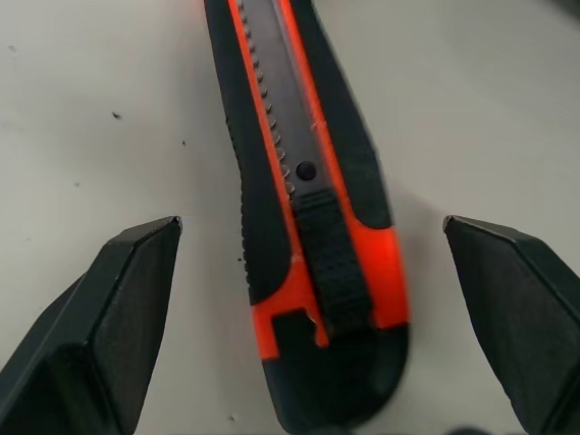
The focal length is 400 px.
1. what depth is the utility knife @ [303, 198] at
95 millimetres.
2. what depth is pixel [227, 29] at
105 millimetres.
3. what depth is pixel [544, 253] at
73 millimetres.
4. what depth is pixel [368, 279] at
91 millimetres.
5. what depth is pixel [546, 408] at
68 millimetres.
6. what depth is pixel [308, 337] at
91 millimetres.
